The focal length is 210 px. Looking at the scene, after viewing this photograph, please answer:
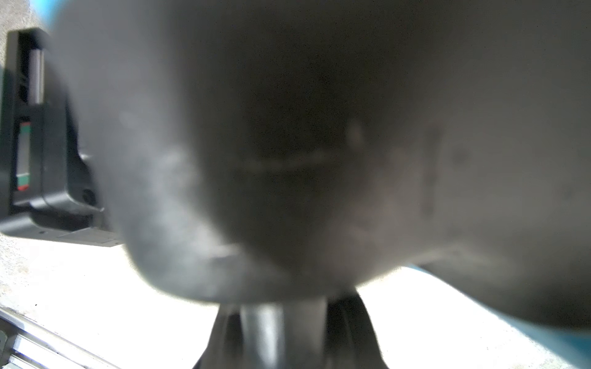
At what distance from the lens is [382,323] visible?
0.236 metres

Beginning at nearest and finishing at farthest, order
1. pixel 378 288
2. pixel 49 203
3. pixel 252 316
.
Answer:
pixel 252 316 → pixel 49 203 → pixel 378 288

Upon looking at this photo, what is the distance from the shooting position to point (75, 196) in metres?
0.104

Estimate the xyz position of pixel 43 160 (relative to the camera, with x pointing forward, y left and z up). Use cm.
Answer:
(10.1, 11.8, 1.8)

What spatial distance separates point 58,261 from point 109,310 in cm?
8.4

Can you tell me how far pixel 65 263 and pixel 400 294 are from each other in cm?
40.2

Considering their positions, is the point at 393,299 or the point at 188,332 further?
the point at 188,332

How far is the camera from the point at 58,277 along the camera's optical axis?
0.257 m

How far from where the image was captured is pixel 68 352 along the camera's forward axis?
26.6 cm

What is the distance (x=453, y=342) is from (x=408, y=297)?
0.235 ft

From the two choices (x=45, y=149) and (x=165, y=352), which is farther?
(x=165, y=352)

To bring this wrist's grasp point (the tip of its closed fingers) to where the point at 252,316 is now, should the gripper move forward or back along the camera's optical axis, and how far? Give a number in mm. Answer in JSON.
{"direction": "back", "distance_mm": 57}

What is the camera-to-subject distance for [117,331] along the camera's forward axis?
260 mm

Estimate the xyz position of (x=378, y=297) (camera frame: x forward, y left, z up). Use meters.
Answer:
(0.233, -0.105, -0.105)

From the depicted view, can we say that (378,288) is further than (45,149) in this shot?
Yes

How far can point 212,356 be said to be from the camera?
56 mm

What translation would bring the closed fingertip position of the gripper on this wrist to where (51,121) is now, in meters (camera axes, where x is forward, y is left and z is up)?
(0.011, 0.117, 0.087)

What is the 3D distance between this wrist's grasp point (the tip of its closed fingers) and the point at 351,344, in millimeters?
44

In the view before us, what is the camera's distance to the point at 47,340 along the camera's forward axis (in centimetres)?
26.6

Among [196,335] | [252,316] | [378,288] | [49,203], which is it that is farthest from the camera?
[196,335]

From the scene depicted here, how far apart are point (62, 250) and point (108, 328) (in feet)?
0.352

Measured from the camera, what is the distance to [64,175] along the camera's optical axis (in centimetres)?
10.1

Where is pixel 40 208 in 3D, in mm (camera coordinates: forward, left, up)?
(100, 118, -4)

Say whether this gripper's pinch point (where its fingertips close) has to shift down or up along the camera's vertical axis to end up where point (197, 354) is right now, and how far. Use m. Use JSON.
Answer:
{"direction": "down", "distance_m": 0.130}

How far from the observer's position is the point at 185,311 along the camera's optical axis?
9.88 inches

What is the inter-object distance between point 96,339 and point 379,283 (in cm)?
35.7

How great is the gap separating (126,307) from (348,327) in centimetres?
30.3
